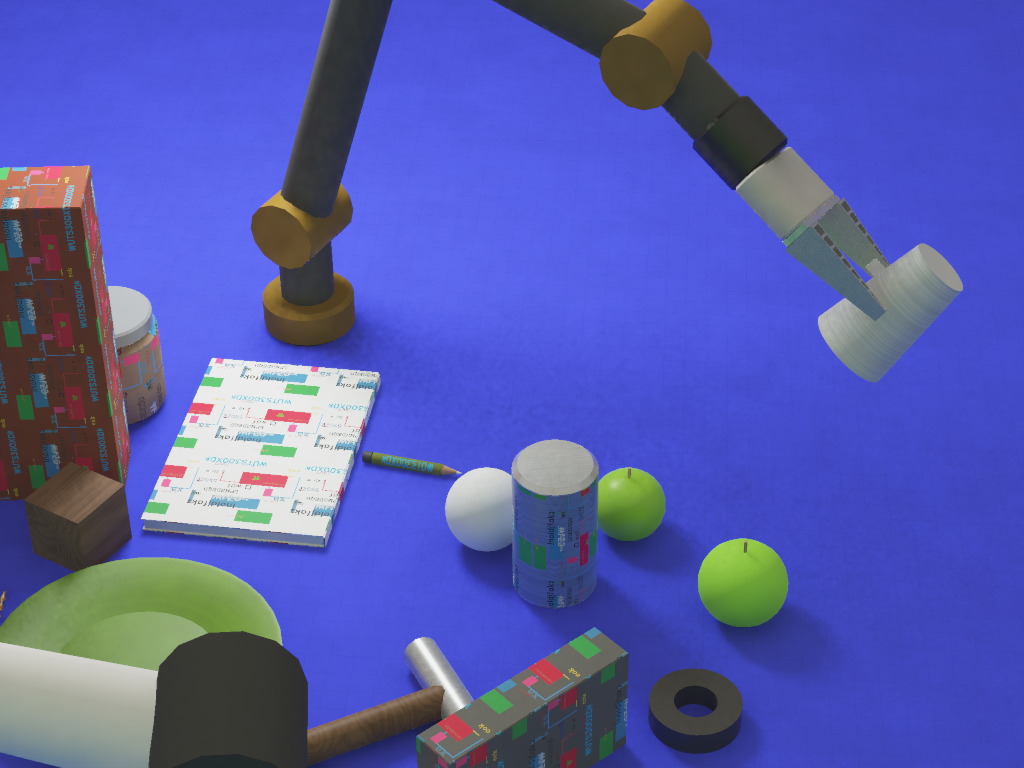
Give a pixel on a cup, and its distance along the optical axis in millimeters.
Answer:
(903,319), 1663 millimeters

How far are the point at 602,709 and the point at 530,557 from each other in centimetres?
17.0

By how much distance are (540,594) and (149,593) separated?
305mm

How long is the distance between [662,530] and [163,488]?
0.412 m

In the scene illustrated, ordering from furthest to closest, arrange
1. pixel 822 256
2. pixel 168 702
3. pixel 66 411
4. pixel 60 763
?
1. pixel 66 411
2. pixel 822 256
3. pixel 60 763
4. pixel 168 702

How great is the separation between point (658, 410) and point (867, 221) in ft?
1.223

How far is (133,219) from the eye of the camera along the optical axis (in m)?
2.170

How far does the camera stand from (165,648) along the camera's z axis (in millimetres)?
1678

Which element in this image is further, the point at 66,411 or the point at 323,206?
the point at 323,206

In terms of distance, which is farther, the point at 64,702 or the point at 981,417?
the point at 981,417

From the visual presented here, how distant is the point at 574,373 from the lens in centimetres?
196.1

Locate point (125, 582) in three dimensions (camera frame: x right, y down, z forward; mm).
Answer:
(-303, 155, 1725)

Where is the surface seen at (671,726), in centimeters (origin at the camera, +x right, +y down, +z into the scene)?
(11.5, 24.7, 158.8)

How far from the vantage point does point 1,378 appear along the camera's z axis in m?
1.750

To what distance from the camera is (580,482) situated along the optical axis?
1648 millimetres

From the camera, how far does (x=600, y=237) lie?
2137mm

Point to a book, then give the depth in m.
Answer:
(264, 453), 1.854 m

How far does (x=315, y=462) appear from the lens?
1844 mm

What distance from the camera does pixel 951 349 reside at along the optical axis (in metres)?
1.986
